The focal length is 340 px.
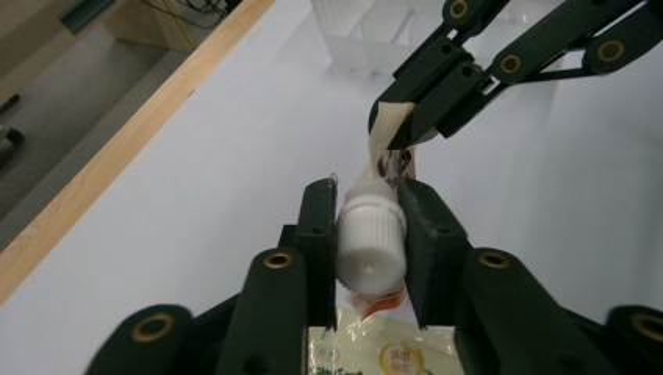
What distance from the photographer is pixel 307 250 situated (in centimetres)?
7.7

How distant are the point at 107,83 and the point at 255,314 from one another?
192.0cm

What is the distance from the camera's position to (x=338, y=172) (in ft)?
1.07

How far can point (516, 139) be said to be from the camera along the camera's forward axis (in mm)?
308

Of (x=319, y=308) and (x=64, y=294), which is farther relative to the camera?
(x=64, y=294)

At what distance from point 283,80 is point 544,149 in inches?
11.40

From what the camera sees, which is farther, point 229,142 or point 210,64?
point 210,64

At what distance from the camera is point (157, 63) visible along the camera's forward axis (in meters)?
1.59

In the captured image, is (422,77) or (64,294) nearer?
(422,77)

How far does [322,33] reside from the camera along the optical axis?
1.228 feet

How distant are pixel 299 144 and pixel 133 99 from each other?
1.44 meters

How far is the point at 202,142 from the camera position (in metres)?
0.38

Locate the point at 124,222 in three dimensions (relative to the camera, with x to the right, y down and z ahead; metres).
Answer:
(-0.213, 0.036, 0.346)

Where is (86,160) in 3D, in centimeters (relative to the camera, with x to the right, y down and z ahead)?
(-96.9, -10.9, 133.1)

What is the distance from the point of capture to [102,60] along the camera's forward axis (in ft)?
5.58

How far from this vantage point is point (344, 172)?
0.33m

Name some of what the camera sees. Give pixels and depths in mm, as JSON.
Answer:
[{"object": "ribbed white screw cap", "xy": [371, 238], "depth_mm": 85}]

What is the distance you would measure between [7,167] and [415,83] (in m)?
1.87
